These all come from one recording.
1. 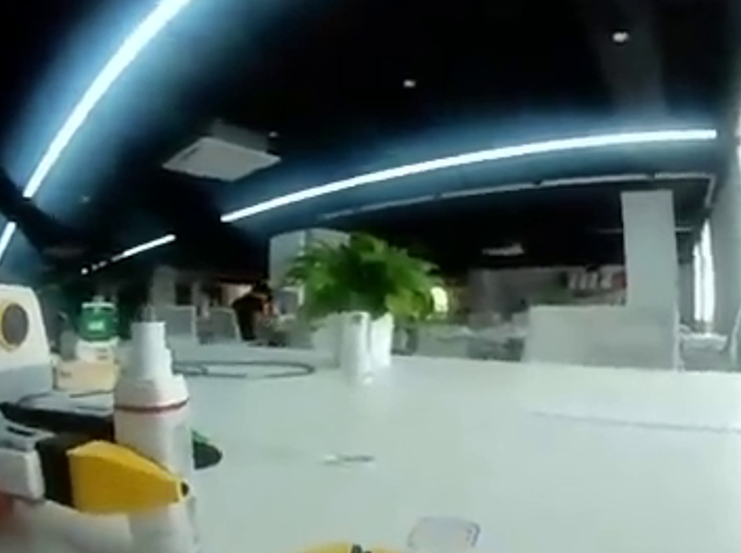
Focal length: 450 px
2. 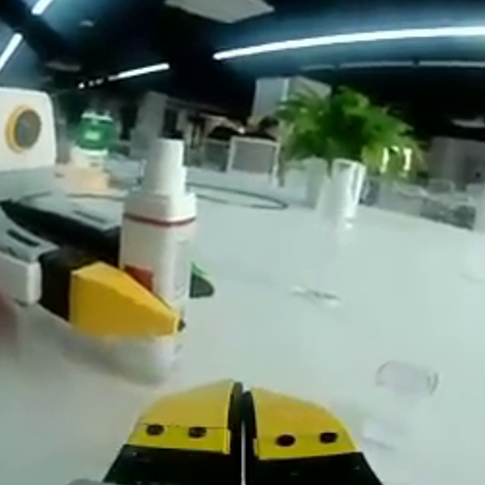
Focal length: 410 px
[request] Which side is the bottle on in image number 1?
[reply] left
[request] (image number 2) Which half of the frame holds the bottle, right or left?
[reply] left
